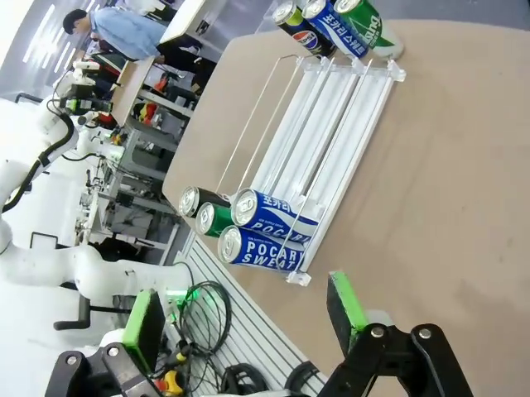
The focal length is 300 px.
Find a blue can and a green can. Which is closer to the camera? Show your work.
Blue can: at (260, 212), depth ≈ 38.7 cm
Green can: at (214, 218), depth ≈ 45.0 cm
Comparison: 38.7 < 45.0
Closer to the camera: blue can
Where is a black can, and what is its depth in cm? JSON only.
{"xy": [287, 18], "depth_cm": 47.0}
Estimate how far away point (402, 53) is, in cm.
42.7
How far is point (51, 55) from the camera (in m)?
3.131
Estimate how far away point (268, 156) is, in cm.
60.6
